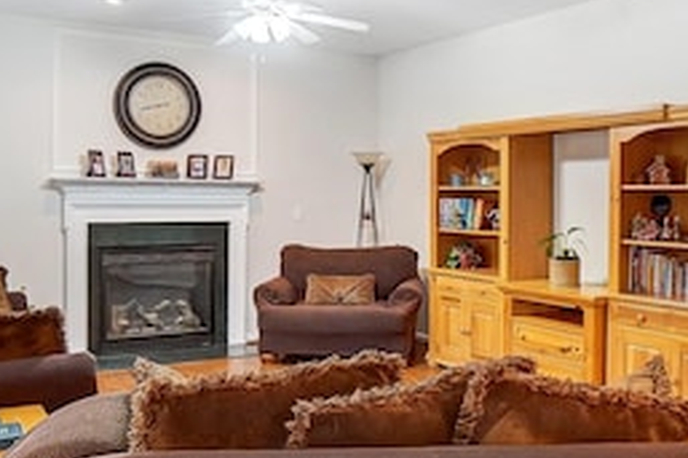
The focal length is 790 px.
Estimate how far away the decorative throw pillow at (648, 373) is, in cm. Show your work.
Edge pixels: (622, 382), (672, 382)
Real size ~ 10.8 cm
Apparent size = 672 - 622 = 50 px
Distance = focal length * real size / apparent size = 790 * 10.8 / 50 = 170.6 cm
